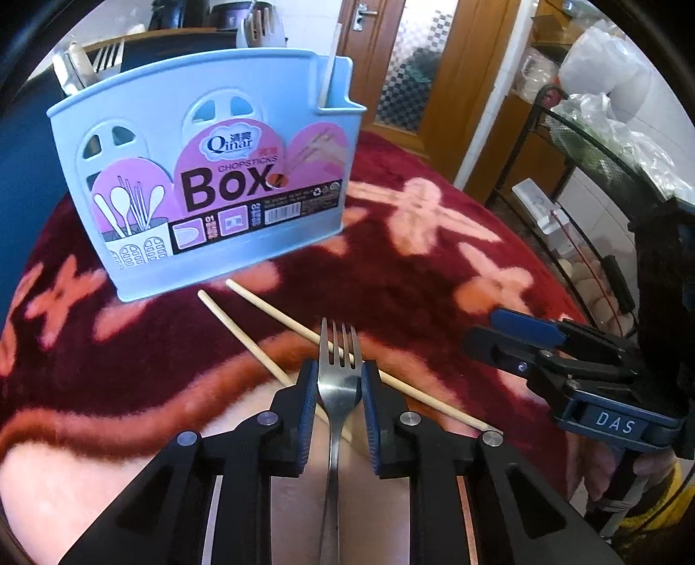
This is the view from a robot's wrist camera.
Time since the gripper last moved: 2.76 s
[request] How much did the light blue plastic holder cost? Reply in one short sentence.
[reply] I can't tell its price from the photo.
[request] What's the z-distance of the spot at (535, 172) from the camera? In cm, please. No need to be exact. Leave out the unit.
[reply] 59
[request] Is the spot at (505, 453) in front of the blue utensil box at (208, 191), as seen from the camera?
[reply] yes
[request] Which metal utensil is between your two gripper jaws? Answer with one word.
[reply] Fork
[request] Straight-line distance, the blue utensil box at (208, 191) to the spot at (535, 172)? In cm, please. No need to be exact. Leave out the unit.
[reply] 86
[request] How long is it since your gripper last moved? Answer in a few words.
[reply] 2.76 seconds
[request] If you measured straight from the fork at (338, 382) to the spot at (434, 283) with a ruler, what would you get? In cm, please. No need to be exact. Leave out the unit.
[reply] 11
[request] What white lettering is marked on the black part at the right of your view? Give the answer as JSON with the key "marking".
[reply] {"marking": "DAS"}
